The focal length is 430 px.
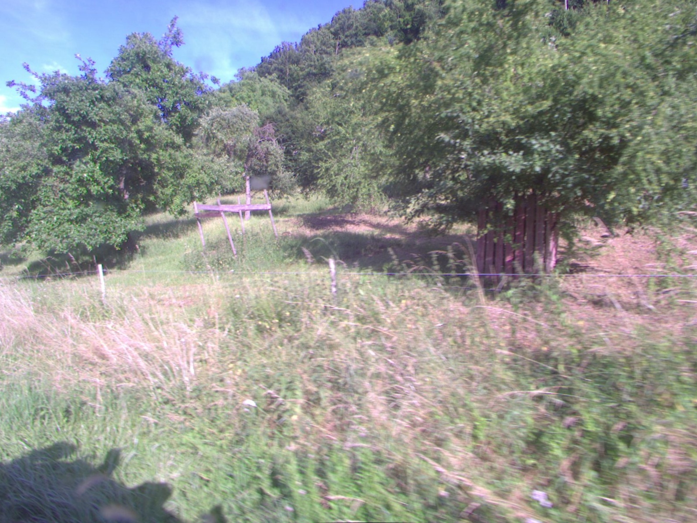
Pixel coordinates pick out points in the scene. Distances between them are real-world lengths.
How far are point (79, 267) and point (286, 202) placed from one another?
65.0ft

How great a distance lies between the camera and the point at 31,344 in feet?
21.3

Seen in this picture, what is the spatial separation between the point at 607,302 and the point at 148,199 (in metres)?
17.1

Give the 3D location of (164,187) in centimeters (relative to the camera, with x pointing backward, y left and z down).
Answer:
(-1705, 716, -278)

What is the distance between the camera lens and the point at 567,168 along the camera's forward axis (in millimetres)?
6457

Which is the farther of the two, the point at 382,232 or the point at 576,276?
the point at 382,232

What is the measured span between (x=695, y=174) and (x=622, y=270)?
15.1ft

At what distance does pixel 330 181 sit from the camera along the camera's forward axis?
16291 mm

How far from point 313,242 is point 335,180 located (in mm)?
2760

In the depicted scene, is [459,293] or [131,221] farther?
[131,221]

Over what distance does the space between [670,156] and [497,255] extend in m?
3.71

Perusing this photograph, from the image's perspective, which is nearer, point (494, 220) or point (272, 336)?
point (272, 336)

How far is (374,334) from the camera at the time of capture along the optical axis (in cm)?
472

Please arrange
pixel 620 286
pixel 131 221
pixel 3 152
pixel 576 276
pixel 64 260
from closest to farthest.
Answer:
pixel 620 286 → pixel 576 276 → pixel 3 152 → pixel 131 221 → pixel 64 260

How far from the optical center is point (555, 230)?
27.1 ft

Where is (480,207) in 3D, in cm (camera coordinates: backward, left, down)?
(-875, -272, -107)

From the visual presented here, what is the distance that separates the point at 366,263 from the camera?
1127 cm

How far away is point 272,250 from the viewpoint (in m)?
12.4

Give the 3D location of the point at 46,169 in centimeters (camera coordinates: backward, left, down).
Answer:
(-1420, 970, -284)

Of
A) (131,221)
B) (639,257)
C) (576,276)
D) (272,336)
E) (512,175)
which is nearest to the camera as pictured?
(272,336)

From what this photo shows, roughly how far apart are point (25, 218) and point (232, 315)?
38.5ft

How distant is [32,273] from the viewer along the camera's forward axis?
17457 mm

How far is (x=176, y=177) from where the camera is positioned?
16.5m
